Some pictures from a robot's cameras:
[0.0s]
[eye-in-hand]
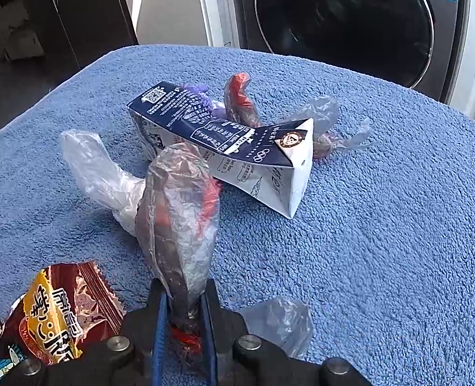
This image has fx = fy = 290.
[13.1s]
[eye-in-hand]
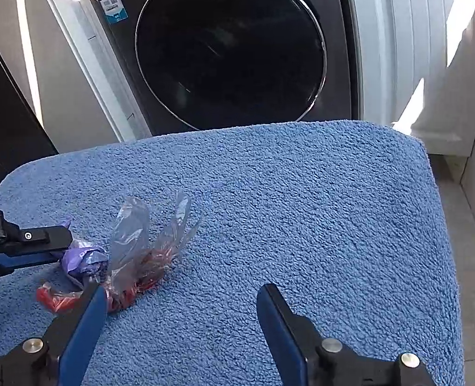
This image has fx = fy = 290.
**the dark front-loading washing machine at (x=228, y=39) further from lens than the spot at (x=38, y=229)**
Yes.

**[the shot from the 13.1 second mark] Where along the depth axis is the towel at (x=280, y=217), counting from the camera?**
8.0 in.

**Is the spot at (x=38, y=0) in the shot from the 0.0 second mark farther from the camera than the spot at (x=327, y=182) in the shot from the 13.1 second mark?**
Yes.

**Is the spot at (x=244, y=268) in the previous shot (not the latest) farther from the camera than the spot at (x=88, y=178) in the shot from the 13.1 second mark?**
No.

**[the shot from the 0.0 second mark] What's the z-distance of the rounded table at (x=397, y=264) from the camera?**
5.9 in.

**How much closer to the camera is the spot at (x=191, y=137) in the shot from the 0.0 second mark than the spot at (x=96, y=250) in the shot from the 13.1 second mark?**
1.0 in.

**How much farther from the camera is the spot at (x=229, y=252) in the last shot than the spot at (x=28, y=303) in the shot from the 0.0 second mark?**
3.1 in.

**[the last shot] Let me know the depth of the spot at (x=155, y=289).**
7.1 in.

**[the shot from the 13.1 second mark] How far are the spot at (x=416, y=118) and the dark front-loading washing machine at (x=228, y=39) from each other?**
21.6 in.

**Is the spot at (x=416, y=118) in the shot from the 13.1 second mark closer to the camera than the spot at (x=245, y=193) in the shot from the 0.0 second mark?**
No.

